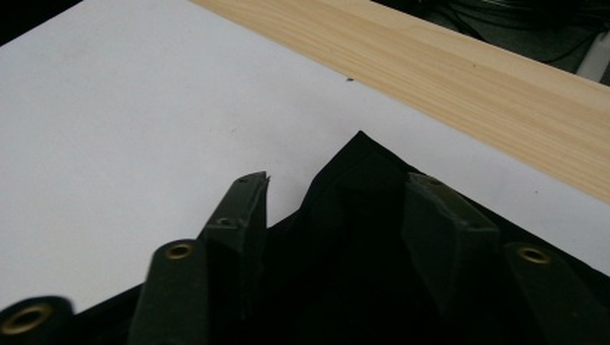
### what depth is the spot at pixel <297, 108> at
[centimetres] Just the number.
15.7

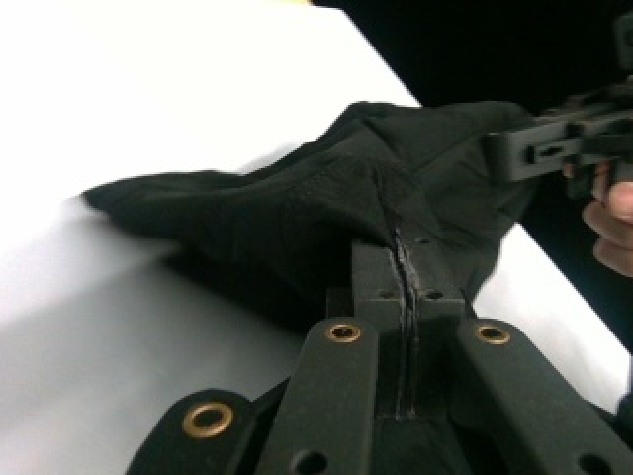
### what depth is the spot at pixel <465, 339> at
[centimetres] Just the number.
6.8

